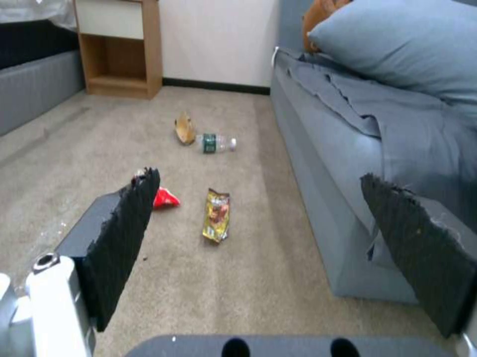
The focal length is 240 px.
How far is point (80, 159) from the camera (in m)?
0.949
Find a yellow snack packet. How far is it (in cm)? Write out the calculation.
Location: (217, 215)
Edge pixels: (204, 214), (230, 218)
Apparent size = sqrt((230 - 204)**2 + (218 - 214)**2) = 26 px
True size ~ 7.9 cm
Depth = focal length * true size / apparent size = 240 * 7.9 / 26 = 72.9 cm
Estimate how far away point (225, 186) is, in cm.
90.6
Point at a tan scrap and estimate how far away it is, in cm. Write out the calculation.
Location: (185, 130)
Edge pixels: (178, 117), (191, 143)
Apparent size = sqrt((191 - 178)**2 + (143 - 117)**2) = 29 px
True size ~ 14.5 cm
Depth = focal length * true size / apparent size = 240 * 14.5 / 29 = 120.0 cm
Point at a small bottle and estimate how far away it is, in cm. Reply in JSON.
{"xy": [214, 143], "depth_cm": 106.9}
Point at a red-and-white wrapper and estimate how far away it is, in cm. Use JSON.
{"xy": [163, 198], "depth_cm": 75.7}
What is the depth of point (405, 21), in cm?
74.3
